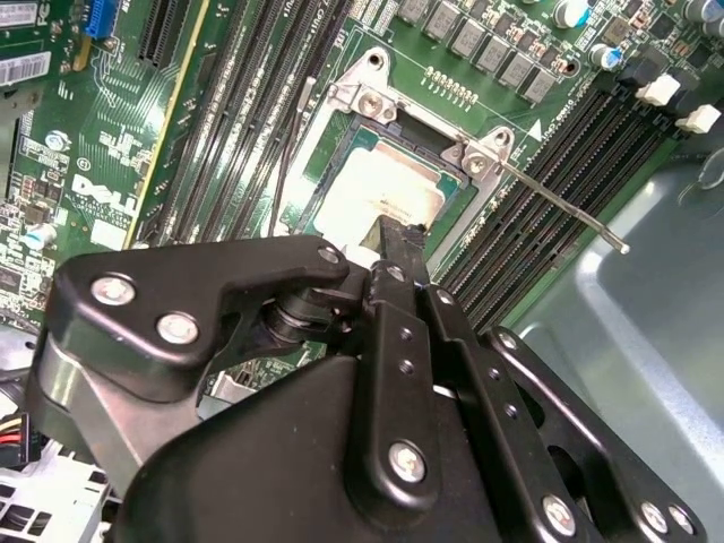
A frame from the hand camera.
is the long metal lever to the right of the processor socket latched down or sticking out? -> it's unlatched and sticking out away from the socket.
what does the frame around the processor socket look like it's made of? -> it looks like it's made of silver metal.
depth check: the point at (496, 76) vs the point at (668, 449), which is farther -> The farther one is the point at (496, 76).
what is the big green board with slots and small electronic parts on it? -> it's a dell computer motherboard.
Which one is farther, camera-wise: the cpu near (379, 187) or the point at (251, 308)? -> The cpu near (379, 187) sits farther back.
